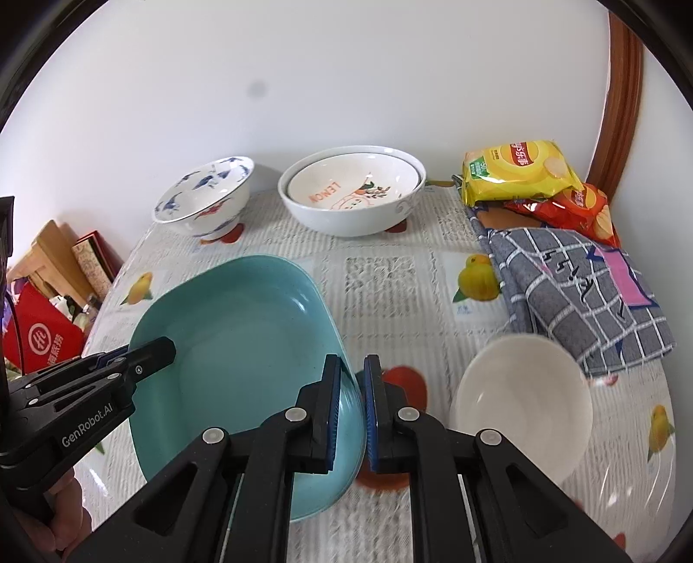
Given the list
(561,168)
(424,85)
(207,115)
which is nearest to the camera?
(561,168)

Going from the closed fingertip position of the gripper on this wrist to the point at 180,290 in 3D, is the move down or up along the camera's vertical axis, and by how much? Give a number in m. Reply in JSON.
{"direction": "up", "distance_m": 0.040}

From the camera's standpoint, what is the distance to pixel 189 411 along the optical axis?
13.4 cm

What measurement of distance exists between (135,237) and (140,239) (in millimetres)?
172

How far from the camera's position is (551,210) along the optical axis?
0.975 feet

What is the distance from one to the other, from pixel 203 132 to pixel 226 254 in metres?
0.252

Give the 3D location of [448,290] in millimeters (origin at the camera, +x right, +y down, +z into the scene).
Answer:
(105, -6, 279)

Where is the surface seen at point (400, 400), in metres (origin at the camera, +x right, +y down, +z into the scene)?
(0.016, 0.036, 0.085)

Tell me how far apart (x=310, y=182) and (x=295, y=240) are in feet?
0.326

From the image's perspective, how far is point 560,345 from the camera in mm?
170

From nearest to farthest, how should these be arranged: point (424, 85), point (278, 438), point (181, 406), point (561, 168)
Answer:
point (278, 438)
point (181, 406)
point (561, 168)
point (424, 85)

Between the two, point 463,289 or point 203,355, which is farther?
point 463,289

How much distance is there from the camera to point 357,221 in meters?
0.289

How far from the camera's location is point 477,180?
1.046ft

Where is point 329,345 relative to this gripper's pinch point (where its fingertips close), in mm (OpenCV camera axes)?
(-12, -11, 3)

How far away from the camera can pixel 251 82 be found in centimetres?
30.4

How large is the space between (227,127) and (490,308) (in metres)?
0.488

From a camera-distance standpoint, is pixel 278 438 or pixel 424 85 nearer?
pixel 278 438

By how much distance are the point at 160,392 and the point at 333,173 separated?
1.237 ft

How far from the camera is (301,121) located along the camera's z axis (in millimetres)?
365

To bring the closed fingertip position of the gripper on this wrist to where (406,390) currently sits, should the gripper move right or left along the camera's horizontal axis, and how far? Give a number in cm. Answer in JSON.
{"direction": "right", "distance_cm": 4.6}

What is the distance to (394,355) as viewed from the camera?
240 mm

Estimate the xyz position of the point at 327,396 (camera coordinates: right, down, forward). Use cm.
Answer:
(-0.8, 3.3, 8.4)

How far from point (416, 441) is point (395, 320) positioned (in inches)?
7.90

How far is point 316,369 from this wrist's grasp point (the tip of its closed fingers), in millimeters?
21

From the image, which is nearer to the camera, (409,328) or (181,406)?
(181,406)

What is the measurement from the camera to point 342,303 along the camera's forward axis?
0.281m
